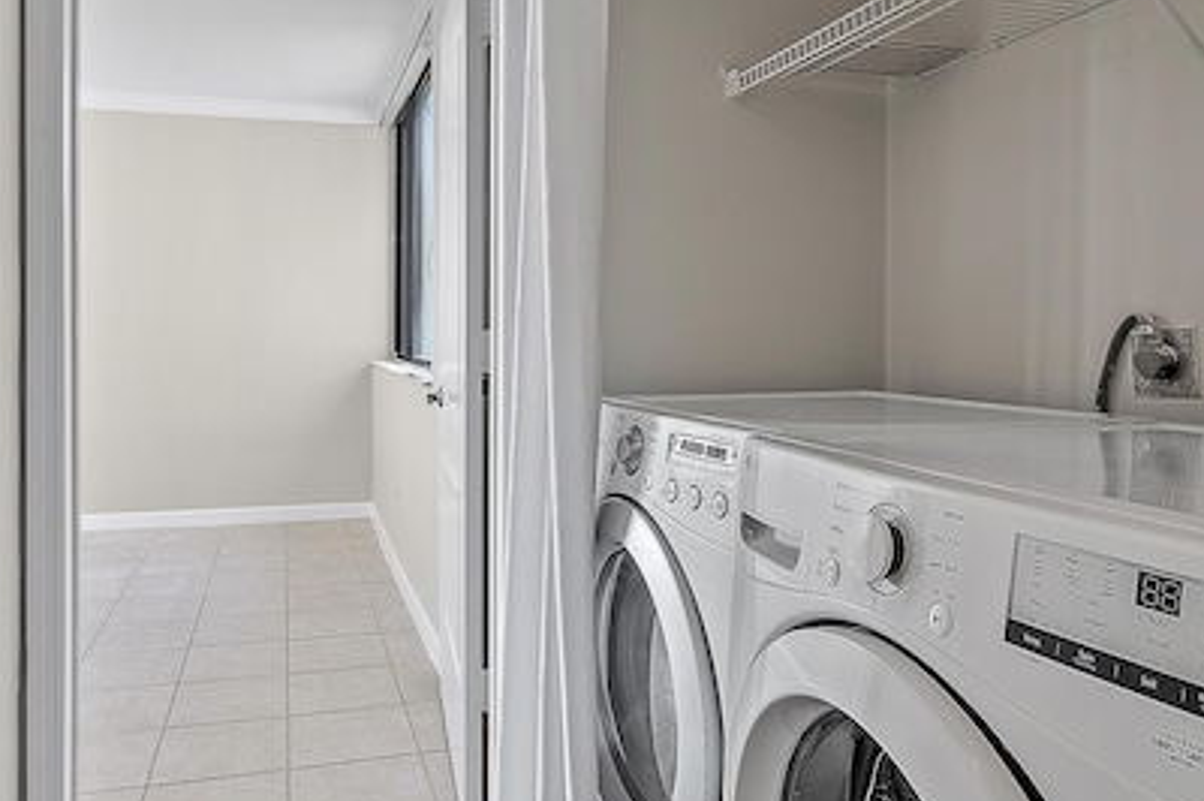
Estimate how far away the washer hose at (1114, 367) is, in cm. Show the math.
Edges: (1140, 313), (1094, 411)
True size: about 17.0 cm
Size in pixels = sqrt((1140 - 1094)^2 + (411 - 313)^2) = 108 px
Focal length: about 950 px
Distance from the camera = focal length * true size / size in pixels = 950 * 17.0 / 108 = 149.5 cm
